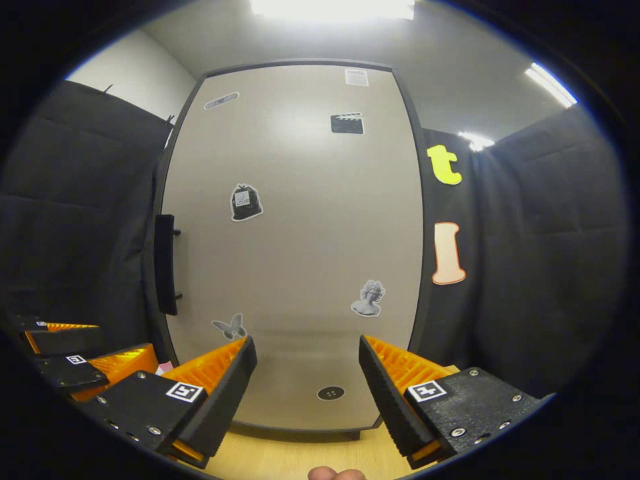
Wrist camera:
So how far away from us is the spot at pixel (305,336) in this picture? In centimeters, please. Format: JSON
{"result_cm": 23.6}
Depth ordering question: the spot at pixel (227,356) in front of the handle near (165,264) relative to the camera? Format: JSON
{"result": true}
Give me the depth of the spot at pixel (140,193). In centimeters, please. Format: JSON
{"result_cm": 74.6}
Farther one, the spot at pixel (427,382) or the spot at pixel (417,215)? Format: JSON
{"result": "spot at pixel (417,215)"}
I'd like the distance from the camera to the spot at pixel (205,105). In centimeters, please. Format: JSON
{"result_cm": 25.0}
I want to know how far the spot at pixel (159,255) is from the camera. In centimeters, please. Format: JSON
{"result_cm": 20.3}
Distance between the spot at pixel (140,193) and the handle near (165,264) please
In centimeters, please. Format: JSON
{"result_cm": 92.5}
